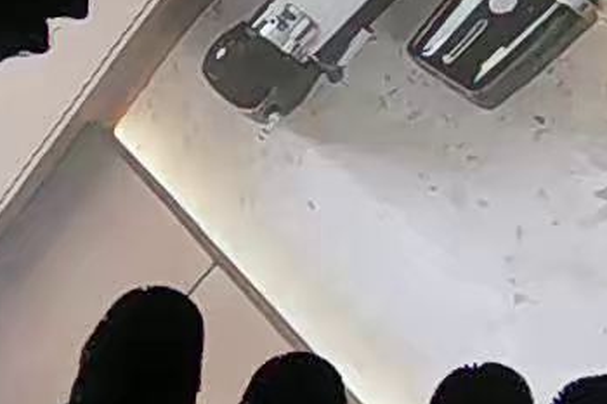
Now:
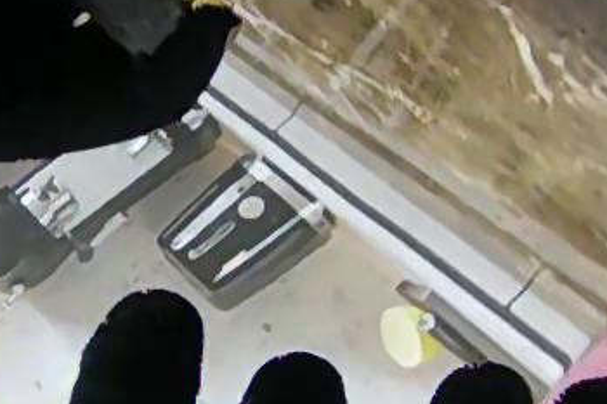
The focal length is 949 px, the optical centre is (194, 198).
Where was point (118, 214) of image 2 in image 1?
[362, 29]
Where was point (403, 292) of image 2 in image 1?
out of view
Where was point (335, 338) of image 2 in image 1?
out of view
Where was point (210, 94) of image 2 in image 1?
out of view
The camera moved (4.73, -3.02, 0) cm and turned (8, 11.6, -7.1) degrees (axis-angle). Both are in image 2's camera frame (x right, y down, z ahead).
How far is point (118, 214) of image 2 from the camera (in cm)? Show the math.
In image 1: (362, 29)
Lens distortion: small
With the camera's turn undone = (362, 29) rotated by (-8, -11.6, 7.1) degrees = (178, 175)
Parallax in x = 178 - 118 = 60 px
Pixels from centre = 178 - 194 = -16 px
Depth = (focal length * move right - pixels from centre * move ahead) / parallax = (949 * 4.73 - (-16) * 0) / 60 = (4488.77 - 0) / 60 = 4488.77 / 60 = 74.8 cm
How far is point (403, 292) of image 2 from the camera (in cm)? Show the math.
In image 1: out of view, so can't triangulate
Depth by eye ~ 64.2 cm
